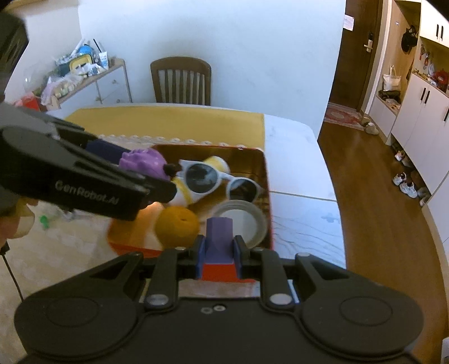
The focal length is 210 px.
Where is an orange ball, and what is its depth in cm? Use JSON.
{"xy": [177, 224], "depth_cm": 22.2}
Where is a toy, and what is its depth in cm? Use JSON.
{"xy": [143, 162], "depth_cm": 15.9}
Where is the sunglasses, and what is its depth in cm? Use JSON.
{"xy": [213, 179], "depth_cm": 26.3}
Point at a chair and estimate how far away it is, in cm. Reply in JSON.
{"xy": [181, 81], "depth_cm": 107.8}
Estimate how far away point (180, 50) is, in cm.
96.8
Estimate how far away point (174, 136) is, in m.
0.437
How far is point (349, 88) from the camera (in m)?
2.111
